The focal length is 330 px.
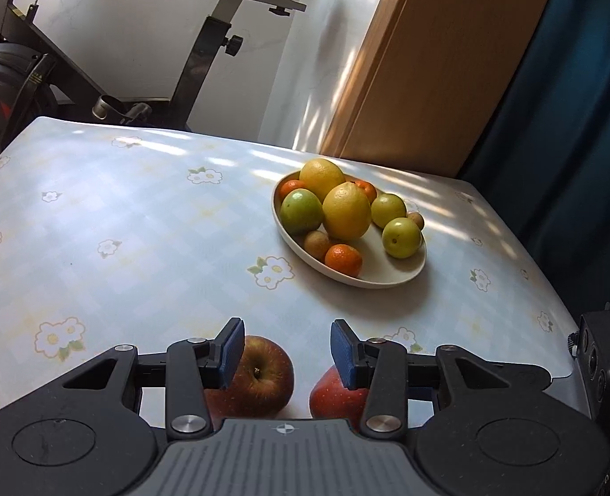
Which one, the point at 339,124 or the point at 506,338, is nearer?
the point at 506,338

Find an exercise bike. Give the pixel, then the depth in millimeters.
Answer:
(26,80), 497 millimeters

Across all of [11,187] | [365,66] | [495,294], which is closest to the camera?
[11,187]

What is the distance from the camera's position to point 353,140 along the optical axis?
1.896 ft

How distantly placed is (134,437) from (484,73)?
0.708 meters

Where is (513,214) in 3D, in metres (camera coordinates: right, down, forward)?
(0.477, -0.076, 0.646)

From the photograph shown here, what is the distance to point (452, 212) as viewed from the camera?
0.547 metres

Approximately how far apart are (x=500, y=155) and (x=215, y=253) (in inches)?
26.05

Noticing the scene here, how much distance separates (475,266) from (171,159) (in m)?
0.457

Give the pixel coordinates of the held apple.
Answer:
(329, 395)

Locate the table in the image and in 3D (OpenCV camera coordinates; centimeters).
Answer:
(115, 231), at (-18.7, -1.6, 29.0)

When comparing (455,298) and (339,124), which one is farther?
(339,124)

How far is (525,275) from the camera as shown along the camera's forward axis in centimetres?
49.0

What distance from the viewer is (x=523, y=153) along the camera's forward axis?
597 mm

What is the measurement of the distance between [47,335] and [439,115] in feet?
2.235

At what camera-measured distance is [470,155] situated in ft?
2.228

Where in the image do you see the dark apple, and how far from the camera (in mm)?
[261, 380], 187 mm

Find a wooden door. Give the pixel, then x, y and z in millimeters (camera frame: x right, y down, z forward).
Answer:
[447,58], at (256, -332, 479)

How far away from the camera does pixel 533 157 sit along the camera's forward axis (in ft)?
1.903

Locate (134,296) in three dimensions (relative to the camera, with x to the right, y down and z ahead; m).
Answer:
(-0.143, 0.041, 0.251)

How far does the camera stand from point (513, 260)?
19.96 inches

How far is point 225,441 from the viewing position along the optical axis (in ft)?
0.180
